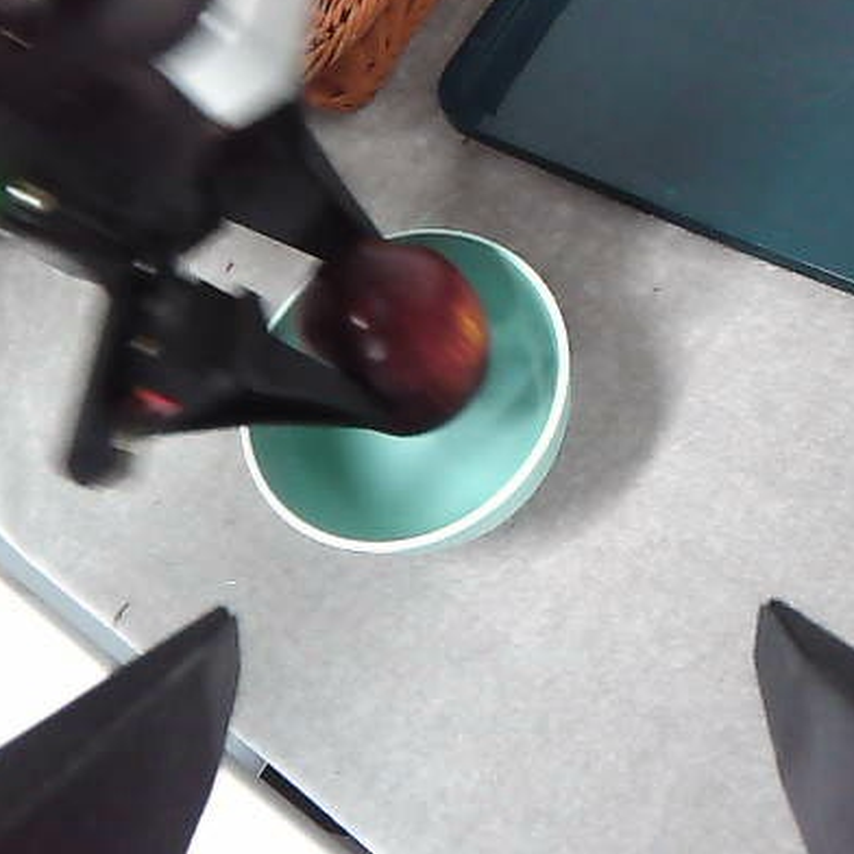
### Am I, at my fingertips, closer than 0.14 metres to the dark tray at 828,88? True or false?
false

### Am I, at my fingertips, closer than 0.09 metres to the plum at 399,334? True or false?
false

